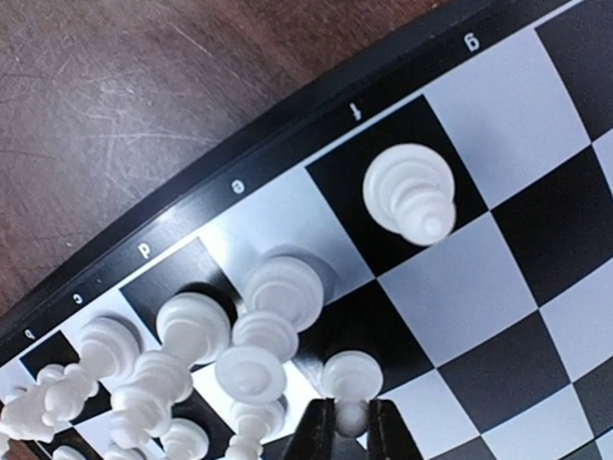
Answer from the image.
Prompt: Compute the distance between the fingertips and the board at (554, 346).
Response: ~5.9 centimeters

Prompt: Compute the distance between the fingertips and the white pawn at (404, 173).
Response: ~6.0 centimeters

